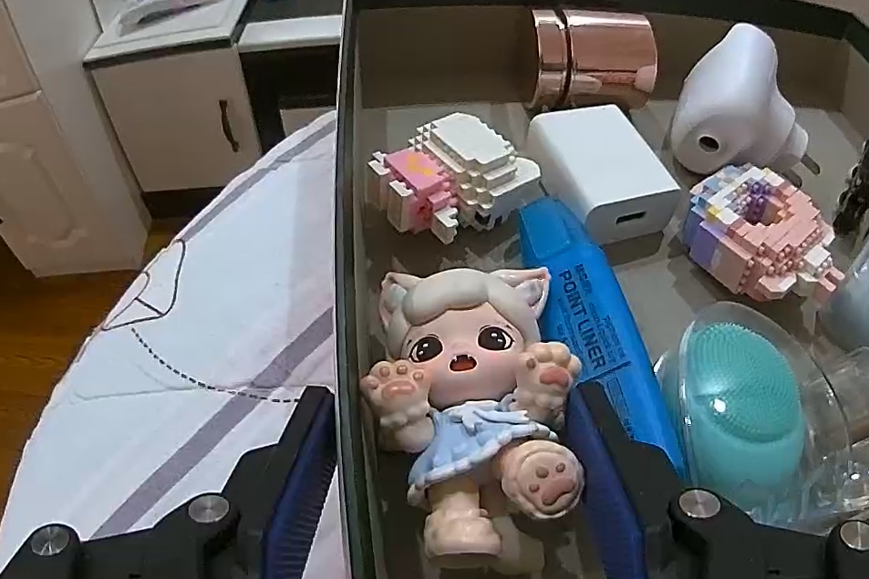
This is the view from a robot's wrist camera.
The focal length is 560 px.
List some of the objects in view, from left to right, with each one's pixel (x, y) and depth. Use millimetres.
- pink white block toy: [455, 170], 178 mm
- cat girl figurine: [469, 387], 121 mm
- white power adapter: [593, 160], 188 mm
- rose gold metallic cylinder: [614, 59], 211 mm
- white plug-in device: [731, 108], 185 mm
- teal silicone face brush: [745, 429], 122 mm
- pink white block toy: [749, 227], 167 mm

